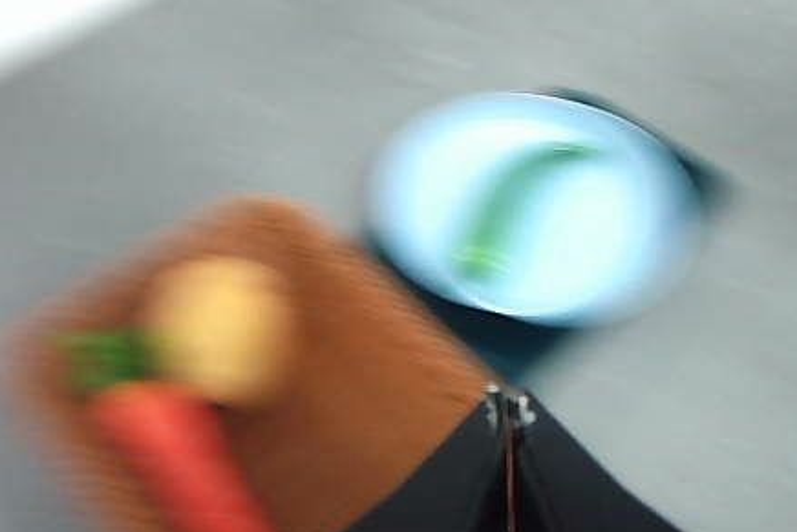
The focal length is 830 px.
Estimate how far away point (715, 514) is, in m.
0.474
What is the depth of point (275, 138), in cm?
66.6
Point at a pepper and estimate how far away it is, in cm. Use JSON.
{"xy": [494, 207], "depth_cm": 61.1}
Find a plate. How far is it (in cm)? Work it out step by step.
Pixel: (624, 258)
Endpoints: (377, 166), (688, 248)
Apparent size = sqrt((688 - 377)**2 + (248 - 166)**2) = 322 px
Real size ~ 24.5 cm
Depth = focal length * real size / apparent size = 830 * 24.5 / 322 = 63.2 cm
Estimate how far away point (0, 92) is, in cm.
69.7
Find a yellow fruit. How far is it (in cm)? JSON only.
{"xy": [220, 331], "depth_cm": 47.3}
